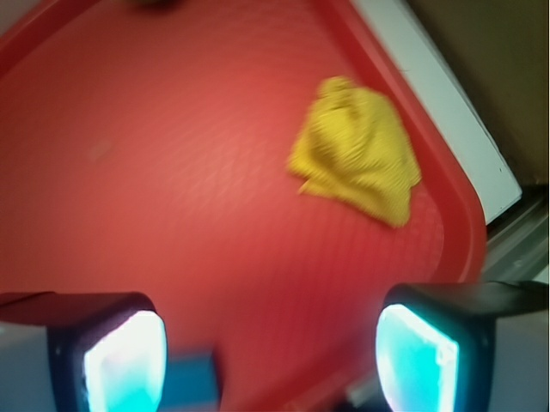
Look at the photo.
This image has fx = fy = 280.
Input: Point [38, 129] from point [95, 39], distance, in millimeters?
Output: About 74 millimeters, straight-line.
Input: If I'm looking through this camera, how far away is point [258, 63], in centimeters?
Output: 18.6 centimeters.
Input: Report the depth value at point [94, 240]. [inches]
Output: Close to 7.2 inches.
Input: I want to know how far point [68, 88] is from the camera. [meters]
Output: Point [68, 88] sits about 0.186 meters away.
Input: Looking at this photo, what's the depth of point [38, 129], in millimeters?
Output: That's 185 millimeters.
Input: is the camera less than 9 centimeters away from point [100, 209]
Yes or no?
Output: No.
